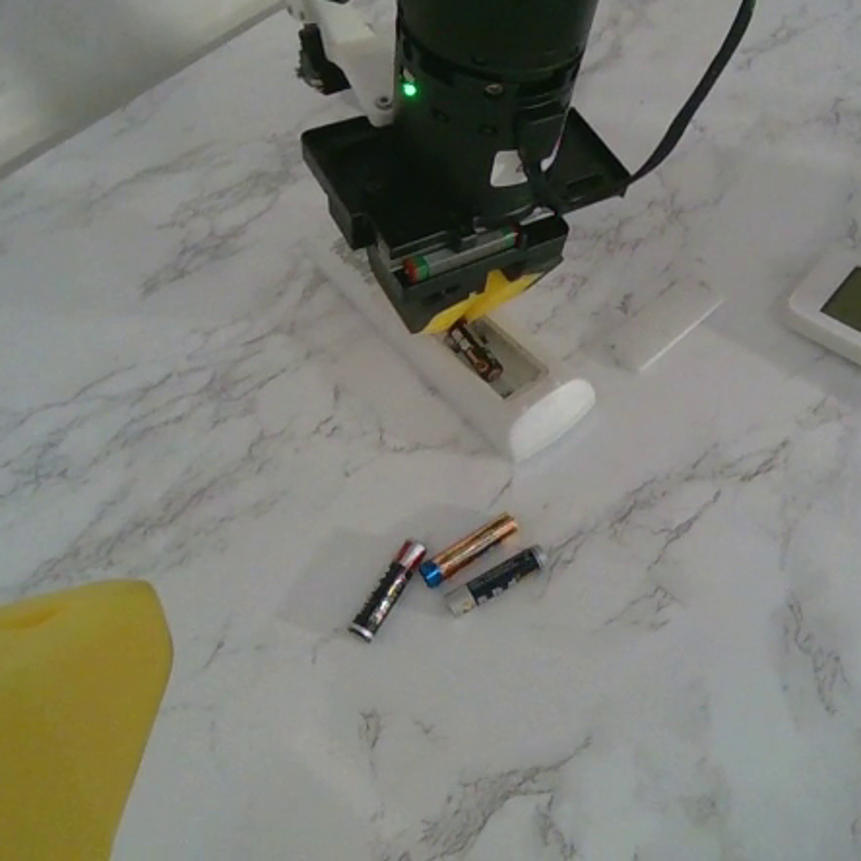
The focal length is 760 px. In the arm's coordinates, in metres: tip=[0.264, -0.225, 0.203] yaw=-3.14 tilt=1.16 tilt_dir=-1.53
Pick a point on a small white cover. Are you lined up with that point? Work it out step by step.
Small white cover: at (671, 332)
Going straight down, the gripper lands at: (590, 831)
Error right in the image ≈ 0.042 m
Error up in the image ≈ 0.210 m
Image right, in the arm's axes = (cos(yaw), sin(yaw)) = (cos(-3.14), sin(-3.14)) = (-1.000, -0.002)
Image up, in the arm's axes = (-sin(yaw), cos(yaw)) = (0.002, -1.000)
Move = error right × image right + error up × image up = 0.042 × (-1.000, -0.002) + 0.210 × (0.002, -1.000) = (-0.042, -0.210) m
Goal = tip + move = (0.264, -0.225) + (-0.042, -0.210) = (0.222, -0.435) m
Distance to move = √((-0.042)² + (-0.210)²) = 0.214 m
Lined up (within 0.02 m)? 0.214 ≥ 0.02, so no
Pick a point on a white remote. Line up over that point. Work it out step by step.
White remote: at (542, 415)
Going straight down, the gripper lands at: (590, 831)
Error right in the image ≈ -0.018 m
Error up in the image ≈ 0.154 m
Image right, in the arm's axes = (cos(yaw), sin(yaw)) = (cos(-3.14), sin(-3.14)) = (-1.000, -0.002)
Image up, in the arm's axes = (-sin(yaw), cos(yaw)) = (0.002, -1.000)
Move = error right × image right + error up × image up = -0.018 × (-1.000, -0.002) + 0.154 × (0.002, -1.000) = (0.018, -0.154) m
Goal = tip + move = (0.264, -0.225) + (0.018, -0.154) = (0.282, -0.379) m
Distance to move = √(0.018² + (-0.154)²) = 0.155 m
Lined up to begin with (within 0.02 m)? 0.155 ≥ 0.02, so no
